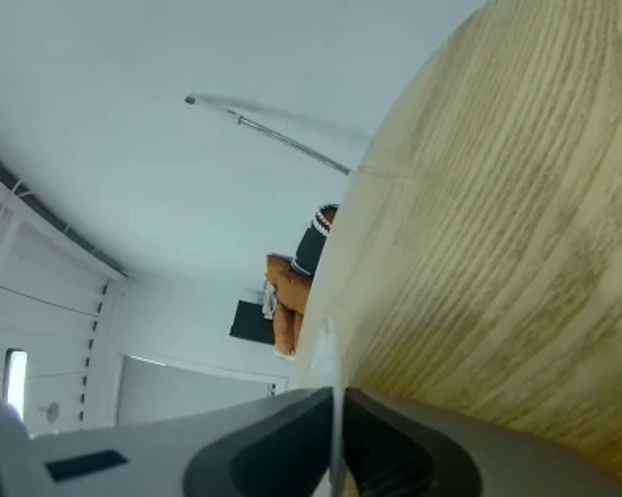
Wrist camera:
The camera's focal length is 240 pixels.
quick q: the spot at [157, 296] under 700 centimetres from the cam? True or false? true
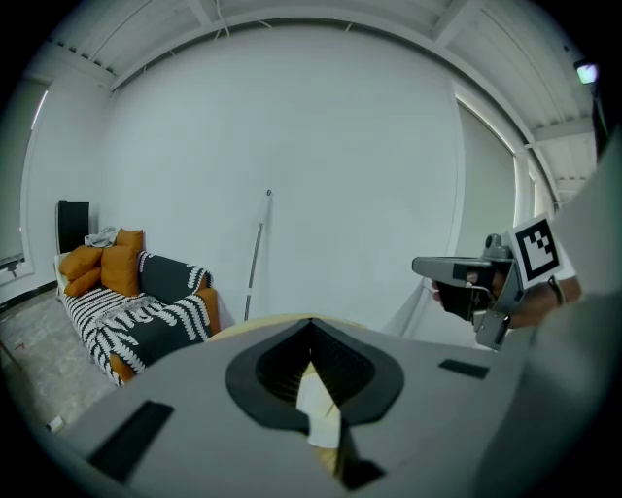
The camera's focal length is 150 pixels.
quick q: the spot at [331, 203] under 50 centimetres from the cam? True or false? false
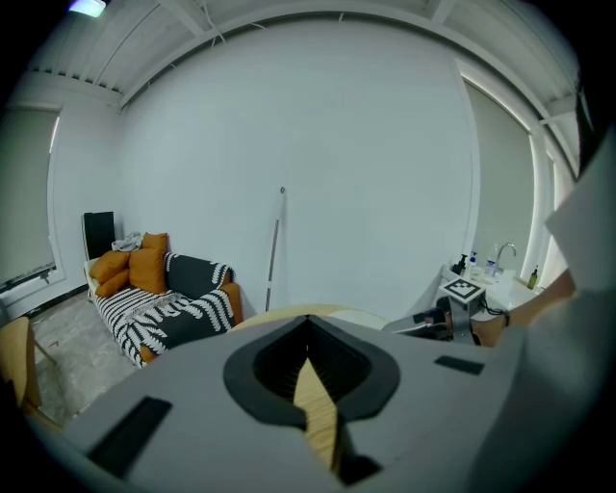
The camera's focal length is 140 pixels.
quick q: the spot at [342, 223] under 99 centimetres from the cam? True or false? true
